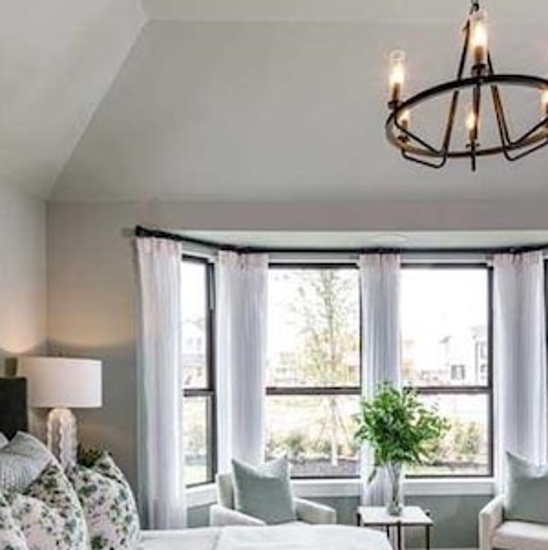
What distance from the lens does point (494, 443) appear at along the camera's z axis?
14.6 ft

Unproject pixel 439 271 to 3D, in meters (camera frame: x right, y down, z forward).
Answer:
(1.29, 0.00, 4.73)

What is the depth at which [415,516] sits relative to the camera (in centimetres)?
367

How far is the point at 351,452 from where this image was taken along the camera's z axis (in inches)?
175

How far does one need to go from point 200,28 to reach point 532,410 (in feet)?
10.8

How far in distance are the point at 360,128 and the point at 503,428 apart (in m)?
2.36

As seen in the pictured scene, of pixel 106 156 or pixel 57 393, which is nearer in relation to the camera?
pixel 57 393

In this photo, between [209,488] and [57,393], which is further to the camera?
[209,488]

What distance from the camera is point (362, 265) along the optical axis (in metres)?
4.59

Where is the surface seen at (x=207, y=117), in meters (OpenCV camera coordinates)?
(-0.37, -0.87, 3.78)

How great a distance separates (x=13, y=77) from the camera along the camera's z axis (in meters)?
3.08

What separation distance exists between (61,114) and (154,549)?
2.35m

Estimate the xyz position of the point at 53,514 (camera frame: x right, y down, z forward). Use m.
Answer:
(-0.70, 0.77, 1.89)

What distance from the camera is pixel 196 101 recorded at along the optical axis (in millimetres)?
3709

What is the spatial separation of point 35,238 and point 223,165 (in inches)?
49.7

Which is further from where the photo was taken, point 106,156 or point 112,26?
point 106,156

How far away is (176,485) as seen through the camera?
150 inches

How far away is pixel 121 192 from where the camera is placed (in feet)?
13.6

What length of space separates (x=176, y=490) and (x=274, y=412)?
3.42 ft

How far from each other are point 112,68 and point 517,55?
2.15 m

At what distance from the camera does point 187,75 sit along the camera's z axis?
3606 mm
